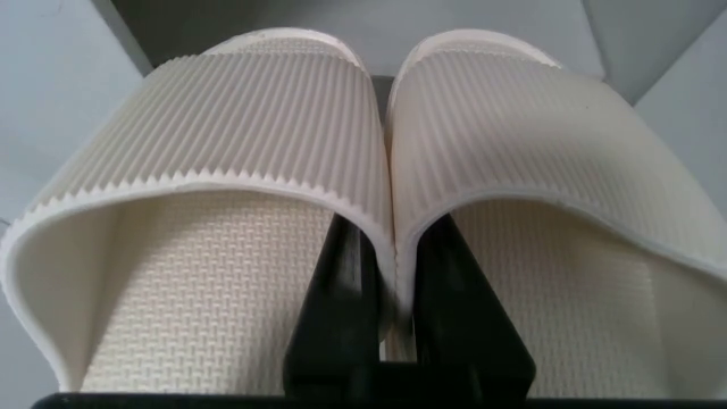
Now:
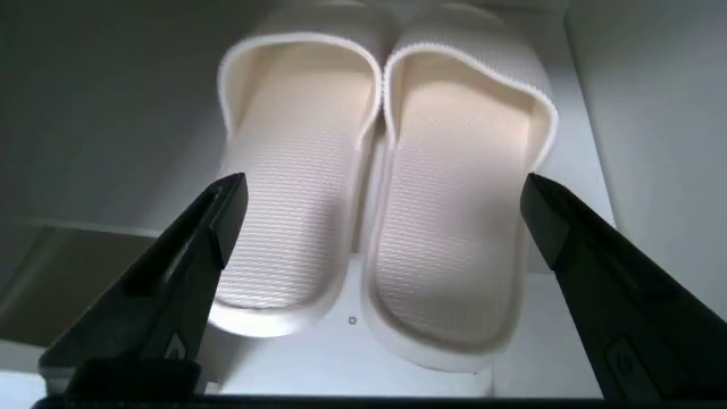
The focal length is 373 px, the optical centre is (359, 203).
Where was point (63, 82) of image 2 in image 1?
out of view
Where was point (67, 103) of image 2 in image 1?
out of view
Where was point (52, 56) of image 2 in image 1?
out of view
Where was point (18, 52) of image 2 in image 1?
out of view
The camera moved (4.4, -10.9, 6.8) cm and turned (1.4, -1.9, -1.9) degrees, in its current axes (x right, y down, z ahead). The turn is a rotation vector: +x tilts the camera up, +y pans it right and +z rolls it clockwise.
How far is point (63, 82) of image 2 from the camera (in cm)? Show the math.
In image 1: out of view, so can't triangulate
Depth by eye ≈ 23.4 cm
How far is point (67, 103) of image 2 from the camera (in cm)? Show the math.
In image 1: out of view, so can't triangulate
Depth by eye ≈ 22.6 cm
